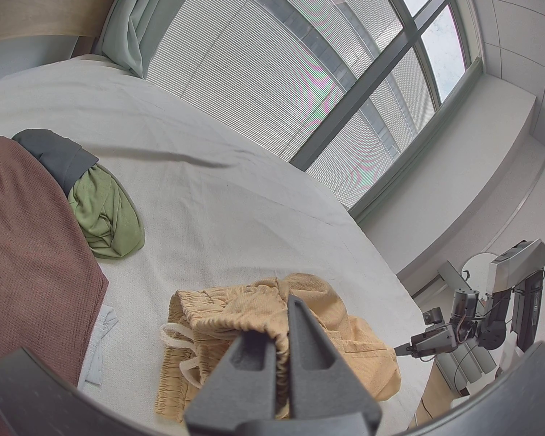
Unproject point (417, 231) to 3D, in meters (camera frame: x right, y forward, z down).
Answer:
(1.478, 1.628, 0.166)

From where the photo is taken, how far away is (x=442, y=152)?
1.509 meters

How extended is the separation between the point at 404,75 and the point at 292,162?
130.9 cm

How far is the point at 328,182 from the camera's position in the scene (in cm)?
170.8

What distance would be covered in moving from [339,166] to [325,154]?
234mm

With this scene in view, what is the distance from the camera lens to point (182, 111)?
2.357ft

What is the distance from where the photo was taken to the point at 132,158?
0.331m

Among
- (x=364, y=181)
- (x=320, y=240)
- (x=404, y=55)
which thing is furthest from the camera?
(x=364, y=181)

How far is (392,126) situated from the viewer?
1.473 metres

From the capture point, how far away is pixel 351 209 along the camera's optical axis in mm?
2015

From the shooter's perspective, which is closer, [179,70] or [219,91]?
[179,70]

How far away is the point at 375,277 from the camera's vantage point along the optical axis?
756 millimetres

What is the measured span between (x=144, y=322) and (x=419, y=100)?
7.875 feet

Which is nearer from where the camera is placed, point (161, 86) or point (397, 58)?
point (161, 86)

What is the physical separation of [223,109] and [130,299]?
45.62 inches

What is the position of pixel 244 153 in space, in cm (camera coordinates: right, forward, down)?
(-13.2, 82.9, -29.8)

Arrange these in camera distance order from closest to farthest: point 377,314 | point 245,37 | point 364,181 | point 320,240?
point 377,314, point 320,240, point 245,37, point 364,181

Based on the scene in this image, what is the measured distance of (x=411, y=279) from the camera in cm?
199.1

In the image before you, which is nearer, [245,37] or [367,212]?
[245,37]

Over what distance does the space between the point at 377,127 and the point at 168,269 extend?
1.848 m

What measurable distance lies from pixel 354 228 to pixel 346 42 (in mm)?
1327

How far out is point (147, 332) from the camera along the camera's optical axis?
0.173 meters

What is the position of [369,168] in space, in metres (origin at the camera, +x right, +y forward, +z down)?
(1.001, 1.749, -0.498)
